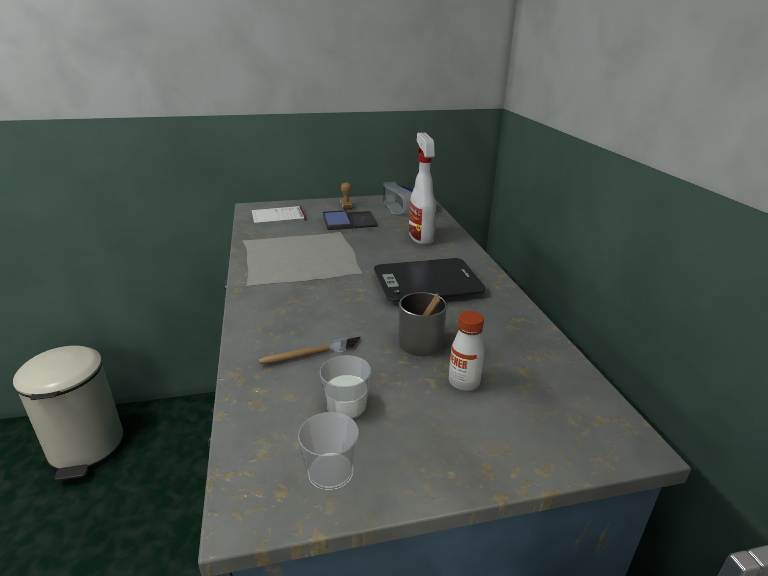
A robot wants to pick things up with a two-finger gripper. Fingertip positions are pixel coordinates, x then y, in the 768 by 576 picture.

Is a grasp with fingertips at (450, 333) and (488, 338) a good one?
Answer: Yes

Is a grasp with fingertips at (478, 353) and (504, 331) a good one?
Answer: No

